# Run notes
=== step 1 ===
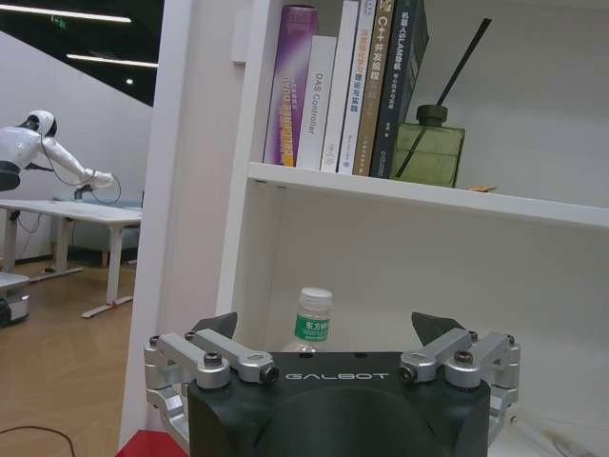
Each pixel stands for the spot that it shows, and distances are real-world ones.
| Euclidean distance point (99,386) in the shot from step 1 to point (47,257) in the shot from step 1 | 278.7 cm |
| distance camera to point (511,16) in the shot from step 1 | 59.1 cm |
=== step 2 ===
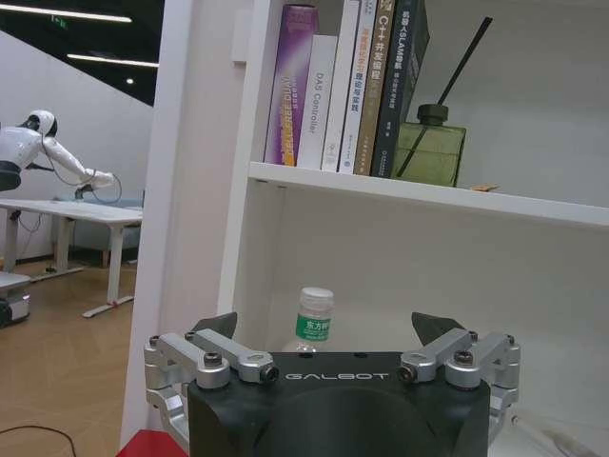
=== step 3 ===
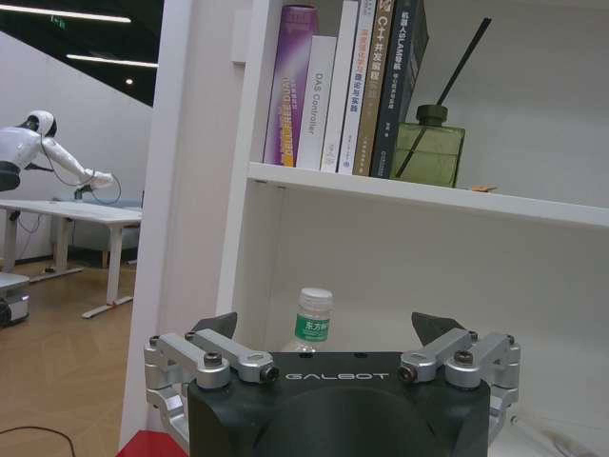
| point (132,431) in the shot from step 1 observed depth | 71.8 cm |
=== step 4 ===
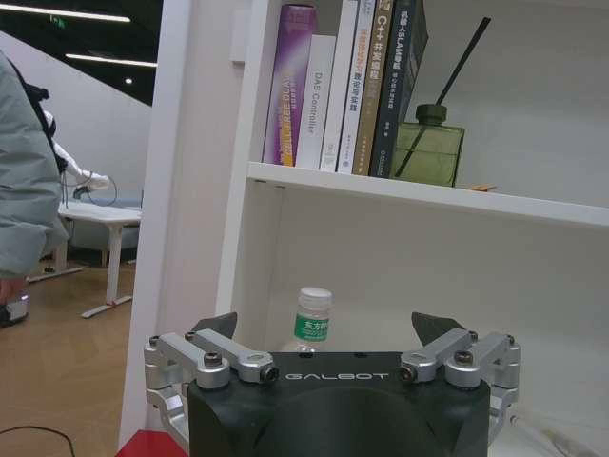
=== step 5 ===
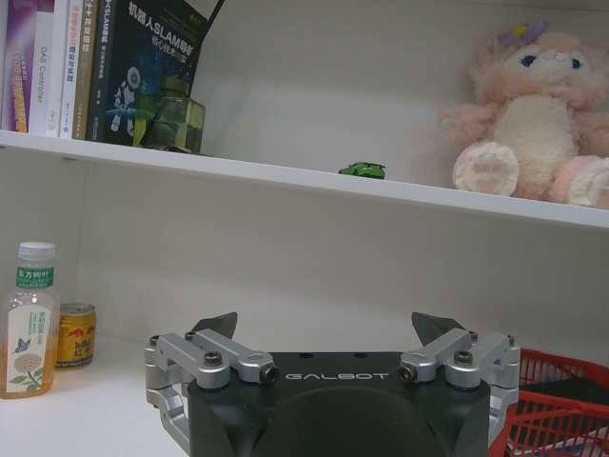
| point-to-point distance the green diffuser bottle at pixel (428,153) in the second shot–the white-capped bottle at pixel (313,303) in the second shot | 25.1 cm |
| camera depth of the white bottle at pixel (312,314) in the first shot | 44.2 cm |
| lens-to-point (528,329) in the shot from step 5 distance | 62.3 cm |
